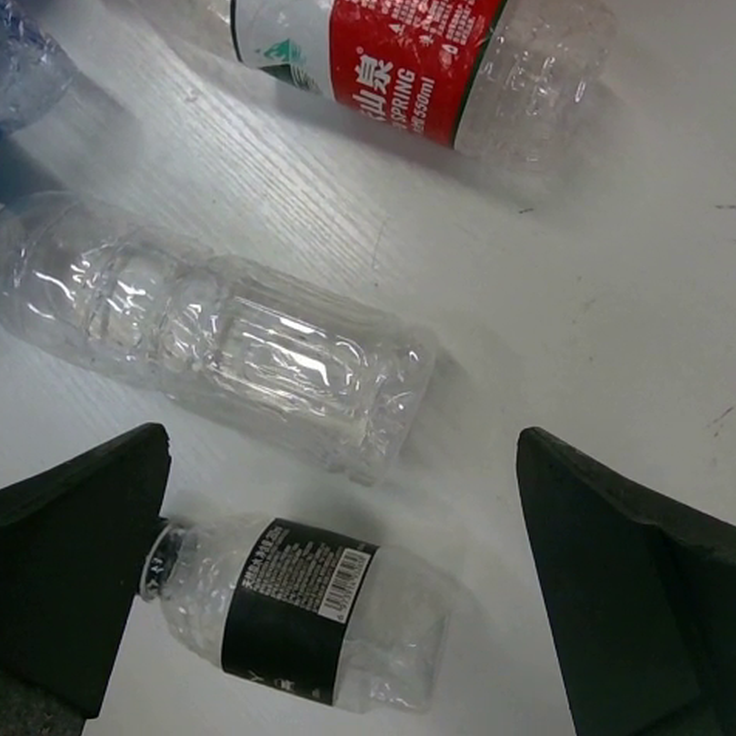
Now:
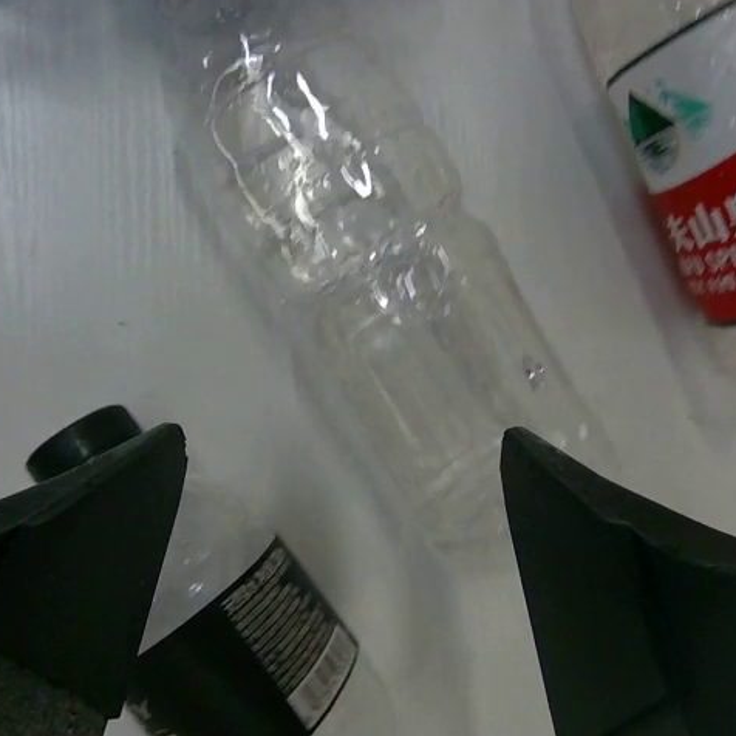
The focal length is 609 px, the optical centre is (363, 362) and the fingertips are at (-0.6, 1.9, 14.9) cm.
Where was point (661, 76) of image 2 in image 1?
[254, 46]
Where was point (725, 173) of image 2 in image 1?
[339, 66]
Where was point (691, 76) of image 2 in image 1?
[264, 32]
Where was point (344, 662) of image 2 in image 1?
[357, 568]
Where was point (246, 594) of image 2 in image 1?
[256, 569]
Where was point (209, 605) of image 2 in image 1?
[235, 591]
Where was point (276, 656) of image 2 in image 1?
[295, 594]
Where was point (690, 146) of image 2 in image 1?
[308, 68]
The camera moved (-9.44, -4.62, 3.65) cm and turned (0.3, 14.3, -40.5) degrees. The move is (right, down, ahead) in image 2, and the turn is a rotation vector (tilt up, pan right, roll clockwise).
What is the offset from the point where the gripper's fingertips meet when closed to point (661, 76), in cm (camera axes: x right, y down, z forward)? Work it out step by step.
Match in image 1: (254, 46)
Lens distortion: small
Without the rotation = (254, 46) rotated by (-0.3, -14.3, 40.5) degrees = (346, -6)
Shift in x = 346 - 661 = -315 px
Pixels from centre = 346 - 363 = -17 px
Depth = (focal length * move right - pixels from centre * move ahead) / shift = (609 * (-9.44) - (-17) * 3.65) / (-315) = (-5748.96 - (-62.05)) / (-315) = -5686.91 / (-315) = 18.1 cm
Right of the camera: about 9.0 cm
Down from the camera: about -8.6 cm
Offset = (right, down, depth) - fingertips = (9.0, -8.6, 18.1) - (-0.6, 1.9, 14.9) = (9.6, -10.5, 3.2) cm
Is that point where the fingertips would close? no
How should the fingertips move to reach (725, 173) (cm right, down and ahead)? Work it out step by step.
Match in image 1: (339, 66)
Lens distortion: small
Without the rotation = (339, 66) rotated by (-0.3, -14.3, 40.5) degrees = (396, 74)
Shift in x = 396 - 725 = -329 px
Pixels from centre = 396 - 363 = 33 px
Depth = (focal length * move right - pixels from centre * move ahead) / shift = (609 * (-9.44) - 33 * 3.65) / (-329) = (-5748.96 - 120.45) / (-329) = -5869.41 / (-329) = 17.8 cm
Right of the camera = (x - centre x) * depth / focal length = (725 - 363) * 17.8 / 609 = 10.6 cm
Down from the camera = (y - centre y) * depth / focal length = (173 - 362) * 17.8 / 609 = -5.5 cm
Offset = (right, down, depth) - fingertips = (10.6, -5.5, 17.8) - (-0.6, 1.9, 14.9) = (11.2, -7.4, 2.9) cm
Is that point where the fingertips would close? no
